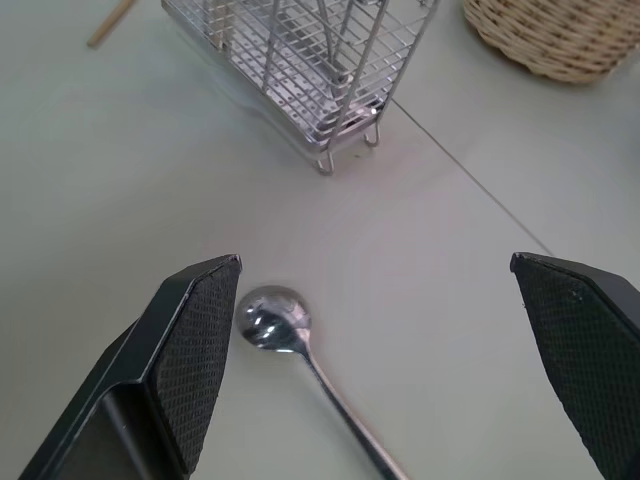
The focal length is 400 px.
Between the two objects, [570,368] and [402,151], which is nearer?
[570,368]

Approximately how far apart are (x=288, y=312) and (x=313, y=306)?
0.016 m

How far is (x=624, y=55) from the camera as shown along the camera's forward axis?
44.1cm

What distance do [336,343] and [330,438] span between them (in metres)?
0.050

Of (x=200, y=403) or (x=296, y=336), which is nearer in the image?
(x=200, y=403)

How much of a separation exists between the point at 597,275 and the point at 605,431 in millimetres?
27

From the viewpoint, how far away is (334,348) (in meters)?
0.228

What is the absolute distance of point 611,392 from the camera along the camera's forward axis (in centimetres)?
6.6

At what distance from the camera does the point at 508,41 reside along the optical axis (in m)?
0.395

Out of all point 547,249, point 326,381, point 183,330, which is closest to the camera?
point 183,330

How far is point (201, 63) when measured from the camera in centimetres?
32.9

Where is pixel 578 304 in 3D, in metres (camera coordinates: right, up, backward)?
(0.050, -0.013, -0.075)

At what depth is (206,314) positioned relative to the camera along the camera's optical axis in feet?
0.259

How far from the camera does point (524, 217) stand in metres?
0.326

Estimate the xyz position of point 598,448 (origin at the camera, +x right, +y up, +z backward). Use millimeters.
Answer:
(50, -37, -70)

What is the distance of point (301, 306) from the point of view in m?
0.238

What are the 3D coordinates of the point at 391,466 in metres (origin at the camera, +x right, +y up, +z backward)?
(0.039, -0.116, -0.200)

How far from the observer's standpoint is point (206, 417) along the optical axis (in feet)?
0.251

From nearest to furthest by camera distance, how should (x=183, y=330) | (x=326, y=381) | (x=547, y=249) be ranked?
(x=183, y=330)
(x=326, y=381)
(x=547, y=249)

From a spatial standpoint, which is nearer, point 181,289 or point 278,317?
point 181,289

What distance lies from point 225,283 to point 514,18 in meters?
0.424

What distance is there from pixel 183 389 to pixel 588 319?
0.241 ft
